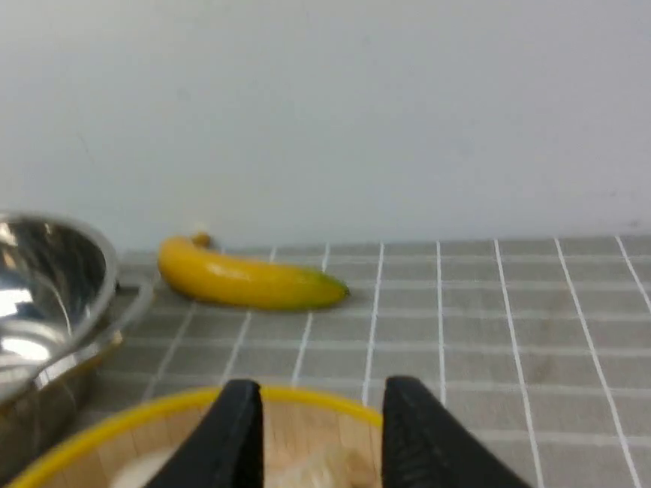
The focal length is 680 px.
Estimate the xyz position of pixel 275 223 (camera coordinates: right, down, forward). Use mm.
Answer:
(-42, -17, 571)

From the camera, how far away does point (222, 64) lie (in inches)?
19.88

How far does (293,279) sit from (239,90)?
15.8 centimetres

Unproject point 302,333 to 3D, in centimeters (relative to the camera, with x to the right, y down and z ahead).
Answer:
(-1.5, 5.8, 44.2)

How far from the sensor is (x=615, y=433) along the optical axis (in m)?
0.353

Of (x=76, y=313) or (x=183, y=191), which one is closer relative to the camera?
(x=76, y=313)

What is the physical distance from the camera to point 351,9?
0.474 m

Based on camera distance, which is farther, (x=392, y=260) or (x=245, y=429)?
(x=392, y=260)

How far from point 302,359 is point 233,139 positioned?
0.666ft

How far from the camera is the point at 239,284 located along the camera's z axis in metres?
0.464

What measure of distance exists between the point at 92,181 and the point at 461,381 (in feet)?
1.157

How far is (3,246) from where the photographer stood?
1.516ft

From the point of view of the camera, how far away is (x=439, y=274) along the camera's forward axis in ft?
1.607

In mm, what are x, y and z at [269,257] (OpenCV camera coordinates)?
(-45, 11, 549)

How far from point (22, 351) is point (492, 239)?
0.345m

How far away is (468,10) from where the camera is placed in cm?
46.7

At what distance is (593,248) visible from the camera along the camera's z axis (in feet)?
1.646

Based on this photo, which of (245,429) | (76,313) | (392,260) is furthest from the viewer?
(392,260)

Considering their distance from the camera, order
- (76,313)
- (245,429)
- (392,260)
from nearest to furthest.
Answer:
(245,429) → (76,313) → (392,260)

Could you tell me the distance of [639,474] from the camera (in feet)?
1.084

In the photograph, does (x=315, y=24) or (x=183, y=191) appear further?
(x=183, y=191)

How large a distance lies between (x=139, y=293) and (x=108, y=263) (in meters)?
0.024

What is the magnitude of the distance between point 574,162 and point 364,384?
9.68 inches
